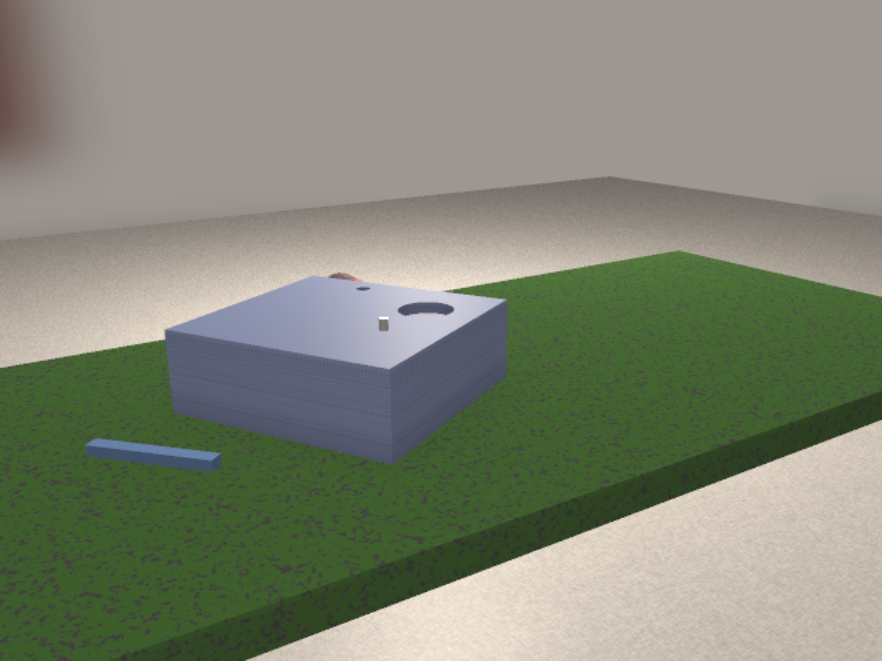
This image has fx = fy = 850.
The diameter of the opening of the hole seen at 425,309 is 5.1 cm.
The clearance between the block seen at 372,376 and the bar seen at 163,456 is 5.7 cm.
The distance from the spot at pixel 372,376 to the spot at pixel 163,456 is 16.9 cm.
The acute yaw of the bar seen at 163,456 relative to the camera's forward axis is 74°.
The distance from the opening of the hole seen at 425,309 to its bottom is 1.1 cm.
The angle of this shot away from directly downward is 72°.
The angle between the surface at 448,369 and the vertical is 0°.
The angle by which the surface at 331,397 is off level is 90°.
